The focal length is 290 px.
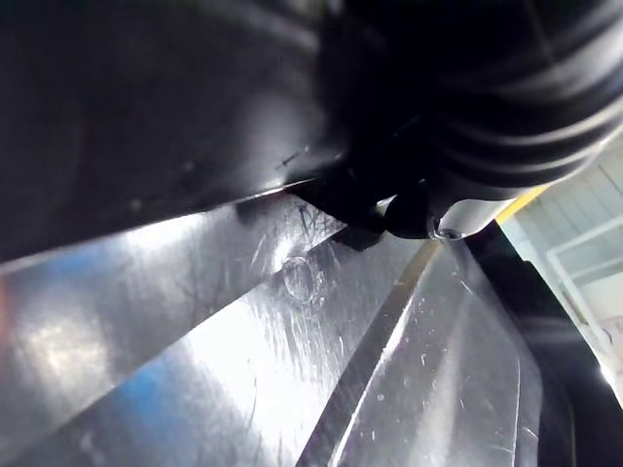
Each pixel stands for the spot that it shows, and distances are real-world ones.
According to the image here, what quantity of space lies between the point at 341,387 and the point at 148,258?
0.222ft

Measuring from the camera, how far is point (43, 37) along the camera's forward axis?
85mm

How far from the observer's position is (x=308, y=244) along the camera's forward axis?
0.357ft

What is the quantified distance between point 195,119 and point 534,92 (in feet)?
0.323

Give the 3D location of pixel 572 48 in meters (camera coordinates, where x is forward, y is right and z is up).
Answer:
(0.068, 0.061, 0.047)

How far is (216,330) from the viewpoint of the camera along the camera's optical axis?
2.96 inches

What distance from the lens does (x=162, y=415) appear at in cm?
6.1

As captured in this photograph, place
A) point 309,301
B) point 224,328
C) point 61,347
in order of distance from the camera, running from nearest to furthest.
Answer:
point 61,347 < point 224,328 < point 309,301

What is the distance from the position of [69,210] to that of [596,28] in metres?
0.129

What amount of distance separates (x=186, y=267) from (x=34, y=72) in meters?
0.079

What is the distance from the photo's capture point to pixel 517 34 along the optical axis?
0.297 ft

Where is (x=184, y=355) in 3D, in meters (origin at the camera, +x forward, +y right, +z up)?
(0.068, -0.031, -0.026)

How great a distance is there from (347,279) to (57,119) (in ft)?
0.379

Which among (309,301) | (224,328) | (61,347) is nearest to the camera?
(61,347)

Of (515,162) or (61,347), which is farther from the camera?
(515,162)

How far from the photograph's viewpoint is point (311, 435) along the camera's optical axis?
8.1cm

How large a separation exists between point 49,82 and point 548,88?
14.6cm

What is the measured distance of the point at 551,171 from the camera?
91 mm

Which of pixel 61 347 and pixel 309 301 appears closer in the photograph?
pixel 61 347

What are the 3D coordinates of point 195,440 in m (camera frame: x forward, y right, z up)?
(0.063, -0.026, -0.042)

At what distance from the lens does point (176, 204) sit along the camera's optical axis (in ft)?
0.264

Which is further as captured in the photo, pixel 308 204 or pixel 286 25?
pixel 308 204

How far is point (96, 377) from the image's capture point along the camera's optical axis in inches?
2.22
